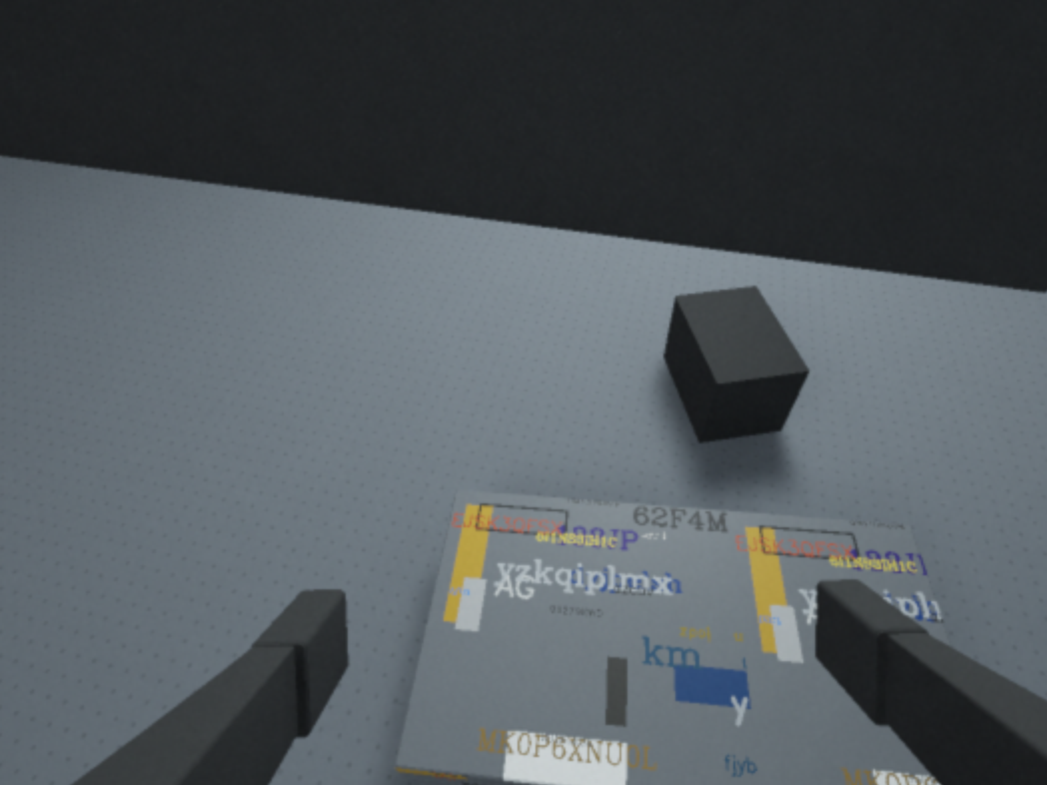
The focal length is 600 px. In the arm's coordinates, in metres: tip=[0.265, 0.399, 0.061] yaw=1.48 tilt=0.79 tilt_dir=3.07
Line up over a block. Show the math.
Block: at (732, 364)
Going straight down, the gripper lands at: (570, 748)
Error right in the image ≈ 0.108 m
Error up in the image ≈ 0.196 m
Image right, in the arm's axes = (cos(yaw), sin(yaw)) = (cos(1.48), sin(1.48)) = (0.091, 0.996)
Image up, in the arm's axes = (-sin(yaw), cos(yaw)) = (-0.996, 0.091)
Move = error right × image right + error up × image up = 0.108 × (0.091, 0.996) + 0.196 × (-0.996, 0.091) = (-0.185, 0.125) m
Goal = tip + move = (0.265, 0.399) + (-0.185, 0.125) = (0.080, 0.524) m
Distance to move = √((-0.185)² + 0.125²) = 0.223 m
Lined up already (within 0.02 m)? 0.223 ≥ 0.02, so no
